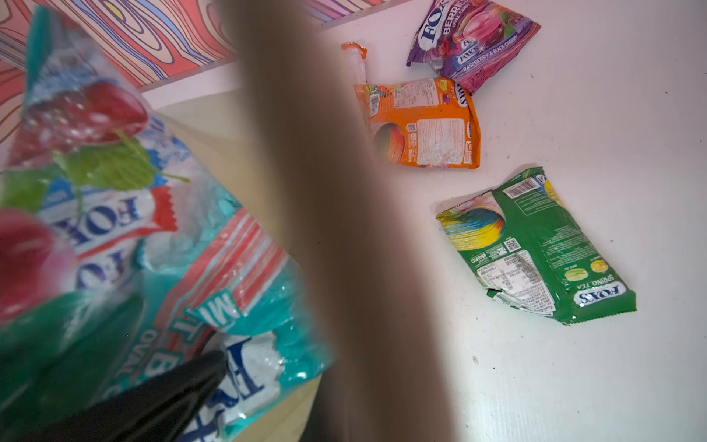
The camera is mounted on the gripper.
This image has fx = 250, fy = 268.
After mirroring the image top-to-bottom, on which side of the gripper, left or right, would the purple pouch @ <470, 41> sit?
right

In a pixel editor, which arrow, left or right, would you hold to drag a marker placed on the orange pouch @ <420, 122> over to the green pouch @ <544, 249>?
right

After turning the image 90 degrees counterclockwise, is the green pouch @ <544, 249> below or above the orange pouch @ <420, 122>?
above

